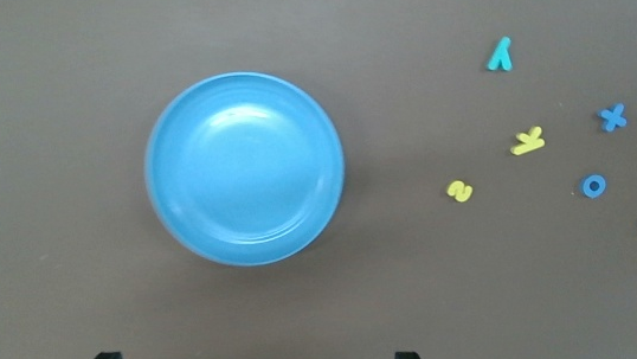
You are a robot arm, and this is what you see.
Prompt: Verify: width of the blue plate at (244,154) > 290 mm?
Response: nope

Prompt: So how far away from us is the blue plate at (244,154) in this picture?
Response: About 18.8 in from the camera.

